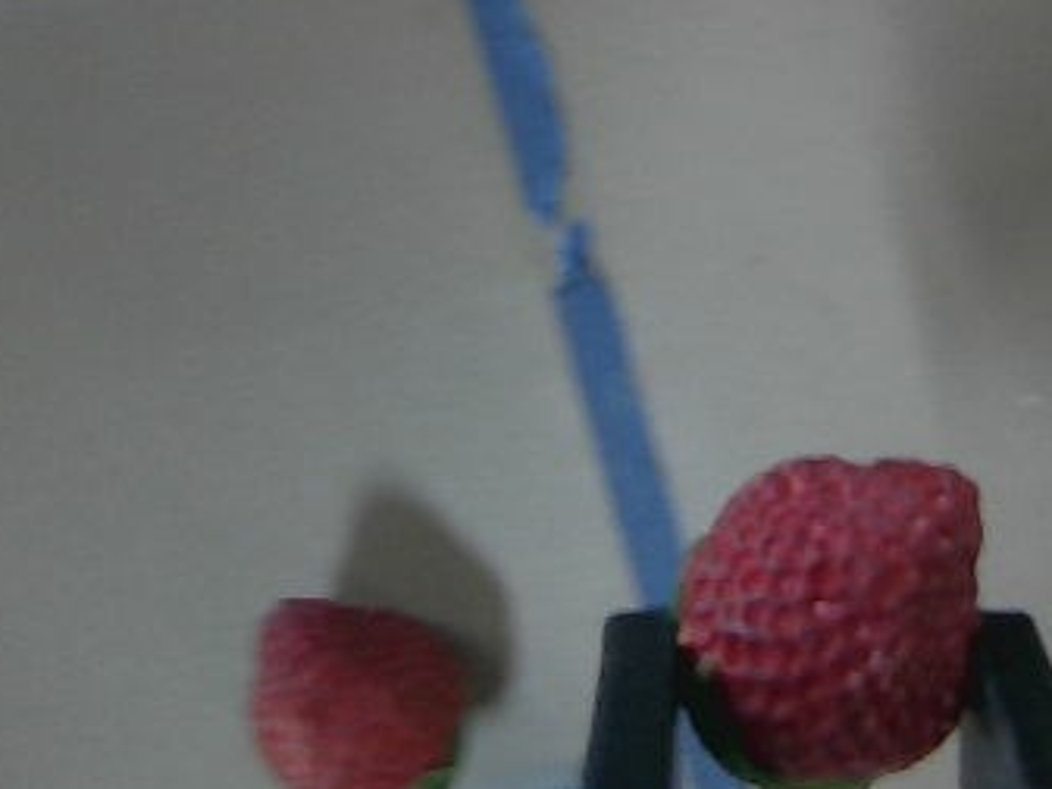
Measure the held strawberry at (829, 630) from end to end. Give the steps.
Physical span ≈ 3.1 cm
Opposite edges: (829, 458), (829, 787)
Apparent span = 787 − 458 = 329 px
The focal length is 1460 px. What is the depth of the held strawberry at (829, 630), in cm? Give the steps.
Depth = focal length × physical span / apparent span = 1460 × 3.1 / 329 = 13.8 cm
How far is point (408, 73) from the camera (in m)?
0.219
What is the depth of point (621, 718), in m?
0.134
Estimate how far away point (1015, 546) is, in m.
0.216
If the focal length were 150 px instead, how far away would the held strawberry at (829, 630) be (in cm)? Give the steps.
Depth = focal length × physical span / apparent span = 150 × 3.1 / 329 = 1.4 cm
